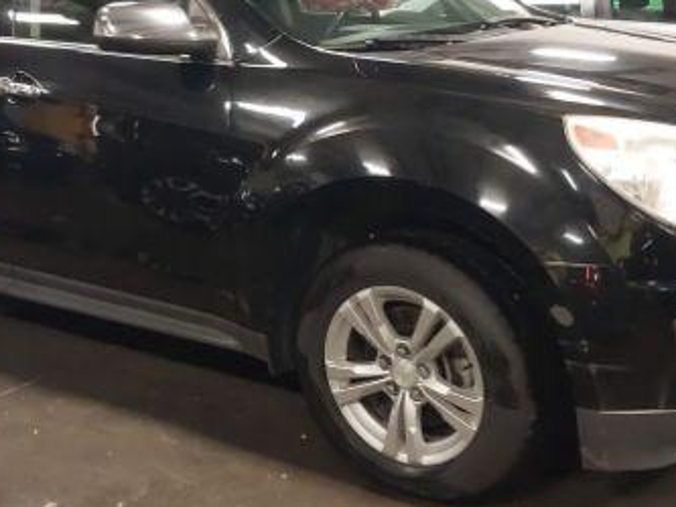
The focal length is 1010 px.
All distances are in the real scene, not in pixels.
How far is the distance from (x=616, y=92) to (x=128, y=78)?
4.51ft

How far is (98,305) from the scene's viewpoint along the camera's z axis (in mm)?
3236

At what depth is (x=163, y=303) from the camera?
3.05m

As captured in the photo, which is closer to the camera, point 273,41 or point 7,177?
point 273,41

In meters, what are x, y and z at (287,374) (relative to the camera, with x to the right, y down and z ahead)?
(-0.18, 0.42, 3.54)

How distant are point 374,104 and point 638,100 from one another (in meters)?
0.63

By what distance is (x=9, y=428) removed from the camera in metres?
3.21

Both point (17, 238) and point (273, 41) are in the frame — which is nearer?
point (273, 41)

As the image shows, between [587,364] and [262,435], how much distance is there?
117cm

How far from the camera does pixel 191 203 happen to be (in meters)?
2.84

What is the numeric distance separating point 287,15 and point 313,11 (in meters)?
0.11

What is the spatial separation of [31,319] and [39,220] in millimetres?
1097

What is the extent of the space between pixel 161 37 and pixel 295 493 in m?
1.29

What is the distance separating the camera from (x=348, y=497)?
274 cm

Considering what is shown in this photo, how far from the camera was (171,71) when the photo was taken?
2849mm

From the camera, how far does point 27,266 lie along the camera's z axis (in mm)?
3380

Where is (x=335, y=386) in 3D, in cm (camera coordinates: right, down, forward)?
(-1, 35, 271)

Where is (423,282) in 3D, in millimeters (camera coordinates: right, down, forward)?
(206, 71, 2476)

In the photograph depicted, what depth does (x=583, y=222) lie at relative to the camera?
2245mm

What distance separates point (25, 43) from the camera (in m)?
3.17

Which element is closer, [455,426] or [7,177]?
[455,426]
